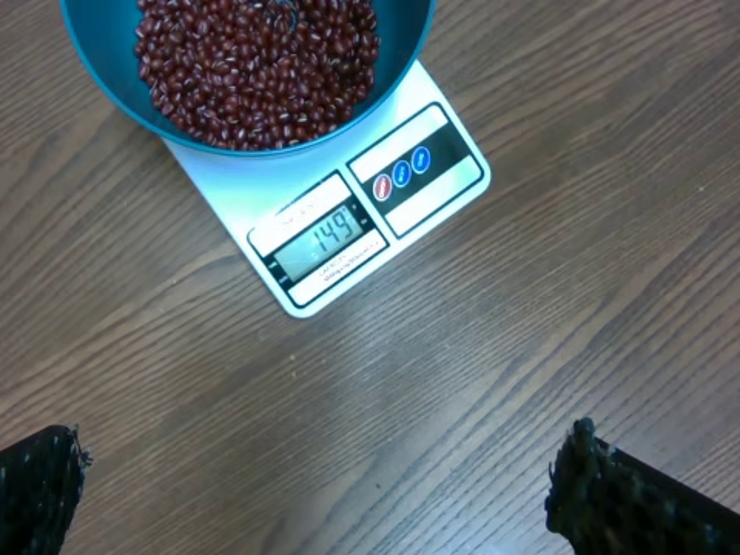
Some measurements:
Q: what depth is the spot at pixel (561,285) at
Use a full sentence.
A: The camera sees the spot at pixel (561,285) at a depth of 333mm.
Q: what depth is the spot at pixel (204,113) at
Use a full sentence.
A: The camera sees the spot at pixel (204,113) at a depth of 252mm.
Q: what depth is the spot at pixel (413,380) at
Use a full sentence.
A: The camera sees the spot at pixel (413,380) at a depth of 320mm.
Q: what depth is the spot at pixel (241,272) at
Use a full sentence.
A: The camera sees the spot at pixel (241,272) at a depth of 311mm.
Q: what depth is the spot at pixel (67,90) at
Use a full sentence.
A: The camera sees the spot at pixel (67,90) at a depth of 304mm.
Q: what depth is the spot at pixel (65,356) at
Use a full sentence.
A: The camera sees the spot at pixel (65,356) at a depth of 297mm.
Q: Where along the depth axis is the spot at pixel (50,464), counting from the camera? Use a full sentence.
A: The distance from the camera to the spot at pixel (50,464) is 82mm.
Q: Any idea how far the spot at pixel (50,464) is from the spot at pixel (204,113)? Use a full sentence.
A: The vector from the spot at pixel (50,464) to the spot at pixel (204,113) has a length of 209mm.
